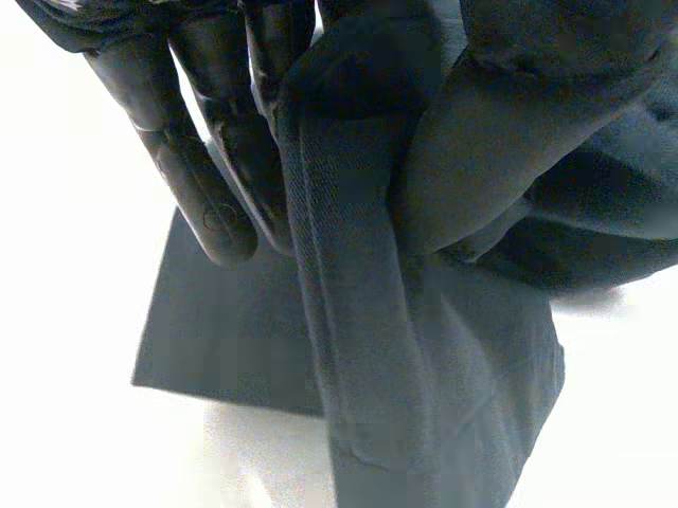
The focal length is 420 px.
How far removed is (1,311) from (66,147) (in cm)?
25.4

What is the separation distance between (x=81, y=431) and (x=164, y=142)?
0.272 m

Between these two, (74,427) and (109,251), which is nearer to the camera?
(74,427)

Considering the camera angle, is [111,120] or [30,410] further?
[111,120]

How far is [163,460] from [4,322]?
0.778 ft

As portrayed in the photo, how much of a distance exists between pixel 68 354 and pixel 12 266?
17.4cm

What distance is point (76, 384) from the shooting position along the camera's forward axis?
1.088 feet

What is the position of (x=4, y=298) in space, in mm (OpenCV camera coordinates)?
(-339, 42, 416)

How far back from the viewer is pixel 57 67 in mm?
517

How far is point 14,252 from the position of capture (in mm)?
468

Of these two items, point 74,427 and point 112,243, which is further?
point 112,243

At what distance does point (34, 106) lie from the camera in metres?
0.521

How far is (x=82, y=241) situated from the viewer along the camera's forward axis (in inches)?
19.30

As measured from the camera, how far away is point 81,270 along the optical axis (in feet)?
1.495

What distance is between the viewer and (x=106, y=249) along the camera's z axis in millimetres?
486

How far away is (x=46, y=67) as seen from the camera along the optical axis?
51.2cm

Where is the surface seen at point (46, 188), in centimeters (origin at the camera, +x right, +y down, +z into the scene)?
(-39.7, -9.3, 55.6)

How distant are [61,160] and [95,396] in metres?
0.381

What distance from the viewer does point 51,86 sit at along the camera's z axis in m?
0.521

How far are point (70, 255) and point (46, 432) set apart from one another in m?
0.238

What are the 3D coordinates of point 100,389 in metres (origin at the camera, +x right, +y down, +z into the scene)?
(-0.191, 0.106, 0.328)
